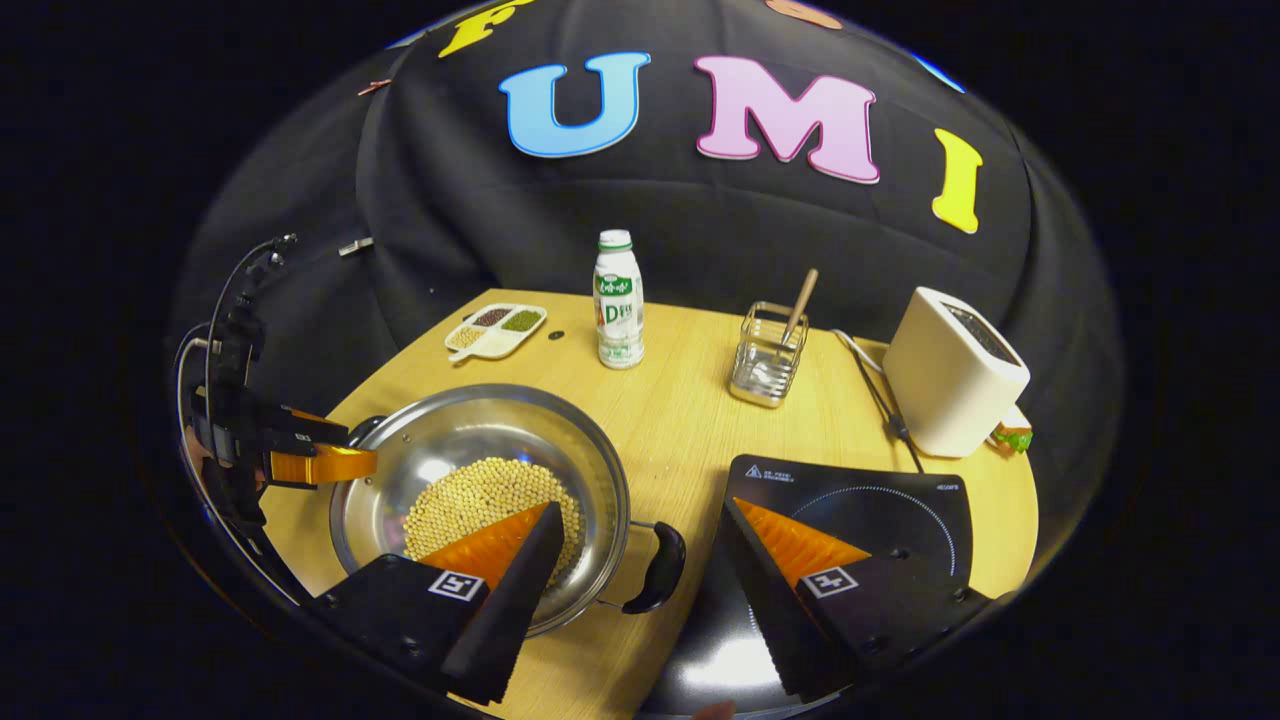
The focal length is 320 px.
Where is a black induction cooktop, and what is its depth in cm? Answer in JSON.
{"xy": [860, 515], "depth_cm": 20.0}
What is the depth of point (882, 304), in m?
0.587
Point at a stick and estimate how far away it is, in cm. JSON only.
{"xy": [800, 304], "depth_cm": 38.8}
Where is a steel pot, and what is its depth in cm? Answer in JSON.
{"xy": [450, 431], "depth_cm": 29.2}
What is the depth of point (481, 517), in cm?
24.5
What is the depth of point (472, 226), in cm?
61.6
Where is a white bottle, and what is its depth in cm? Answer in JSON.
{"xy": [618, 300], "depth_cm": 39.1}
